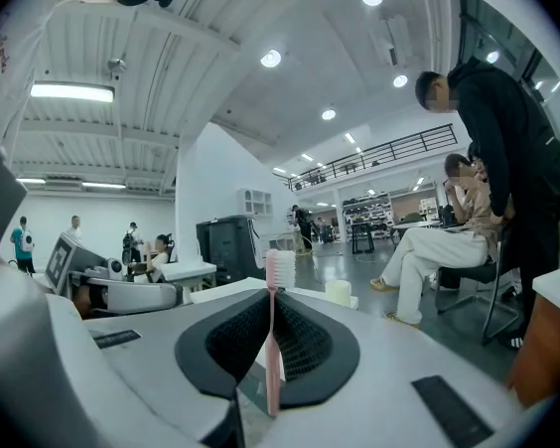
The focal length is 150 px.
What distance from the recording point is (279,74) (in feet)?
11.223

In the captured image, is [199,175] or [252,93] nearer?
[199,175]

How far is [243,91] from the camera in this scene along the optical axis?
12.862 feet

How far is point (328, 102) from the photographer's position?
15.271 ft

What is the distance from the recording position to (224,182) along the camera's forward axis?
3.102 meters

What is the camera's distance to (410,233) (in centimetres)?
75.5

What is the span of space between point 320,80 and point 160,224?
698.0cm

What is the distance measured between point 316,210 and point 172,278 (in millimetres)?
6428

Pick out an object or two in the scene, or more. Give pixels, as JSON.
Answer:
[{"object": "toothbrush", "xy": [272, 348]}]

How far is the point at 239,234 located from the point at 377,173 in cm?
543.3

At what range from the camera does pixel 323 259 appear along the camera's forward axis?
339.7 centimetres

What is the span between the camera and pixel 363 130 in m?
5.377

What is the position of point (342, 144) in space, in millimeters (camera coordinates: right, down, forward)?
(3041, -3806, 6397)

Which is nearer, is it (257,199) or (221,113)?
(257,199)

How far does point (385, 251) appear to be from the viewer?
3.032m

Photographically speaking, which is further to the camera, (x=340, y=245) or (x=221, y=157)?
(x=340, y=245)

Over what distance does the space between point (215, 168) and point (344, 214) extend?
4.942 metres

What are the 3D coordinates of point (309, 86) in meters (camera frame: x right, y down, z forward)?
(1.051, -4.692, 3.940)
